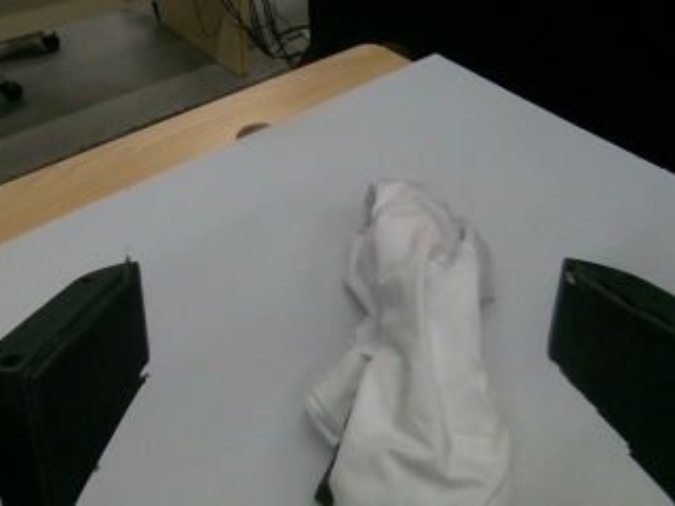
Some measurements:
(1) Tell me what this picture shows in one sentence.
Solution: A crumpled white piece of fabric lies on a pale surface between two dark gripper jaws, with a wooden edge and some cables in the background.
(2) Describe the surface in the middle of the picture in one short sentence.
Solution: It is a flat, pale grey or white tabletop with a light wood surface beside it.
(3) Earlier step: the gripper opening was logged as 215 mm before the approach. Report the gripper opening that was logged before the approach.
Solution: 215 mm
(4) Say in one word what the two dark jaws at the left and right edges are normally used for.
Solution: Gripping
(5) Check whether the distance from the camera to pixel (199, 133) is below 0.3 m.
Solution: no
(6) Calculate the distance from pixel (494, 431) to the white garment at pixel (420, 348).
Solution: 0.051 m
